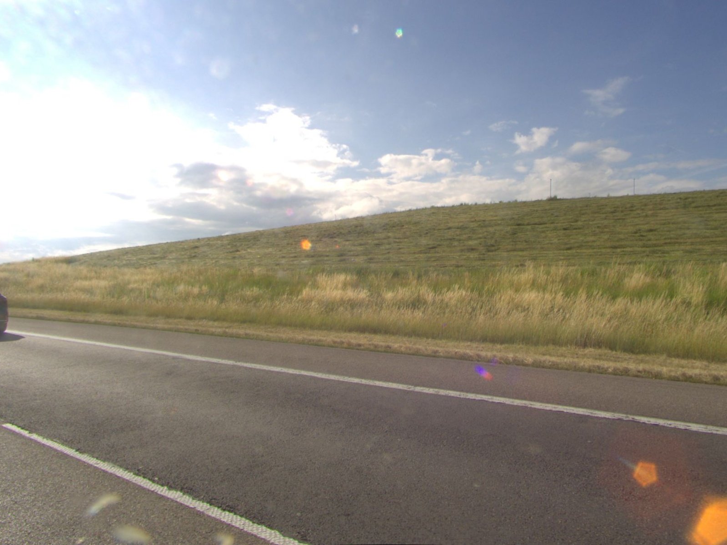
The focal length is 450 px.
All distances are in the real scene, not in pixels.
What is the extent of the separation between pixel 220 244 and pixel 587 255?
54.5 metres

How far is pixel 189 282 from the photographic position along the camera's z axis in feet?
111

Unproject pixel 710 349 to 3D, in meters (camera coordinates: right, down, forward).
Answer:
(7.63, 1.63, 9.41)

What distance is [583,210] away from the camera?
5610 cm

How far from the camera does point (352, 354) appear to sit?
32.4ft

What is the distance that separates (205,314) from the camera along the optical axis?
63.3ft

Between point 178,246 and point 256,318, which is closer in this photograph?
point 256,318

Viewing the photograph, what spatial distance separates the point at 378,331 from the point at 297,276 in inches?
608

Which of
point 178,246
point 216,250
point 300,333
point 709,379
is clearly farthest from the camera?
point 178,246

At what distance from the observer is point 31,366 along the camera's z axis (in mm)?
8369

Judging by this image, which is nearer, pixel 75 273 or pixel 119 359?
pixel 119 359

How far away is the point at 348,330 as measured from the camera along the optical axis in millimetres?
14676

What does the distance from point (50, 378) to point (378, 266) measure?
28515 mm

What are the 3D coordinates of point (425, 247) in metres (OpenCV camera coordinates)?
(5.77, -2.25, 41.00)

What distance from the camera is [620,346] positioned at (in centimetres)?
1018

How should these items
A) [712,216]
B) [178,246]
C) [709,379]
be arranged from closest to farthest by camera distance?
[709,379] < [712,216] < [178,246]

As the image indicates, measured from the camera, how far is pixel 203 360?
9117 mm

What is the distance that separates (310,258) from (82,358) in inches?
1393

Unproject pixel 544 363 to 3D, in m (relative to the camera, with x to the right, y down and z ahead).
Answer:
(3.48, 1.68, 8.38)

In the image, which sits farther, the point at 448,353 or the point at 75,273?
the point at 75,273

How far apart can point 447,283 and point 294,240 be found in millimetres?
46283

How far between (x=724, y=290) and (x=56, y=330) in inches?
912

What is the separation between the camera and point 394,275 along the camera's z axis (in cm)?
2811
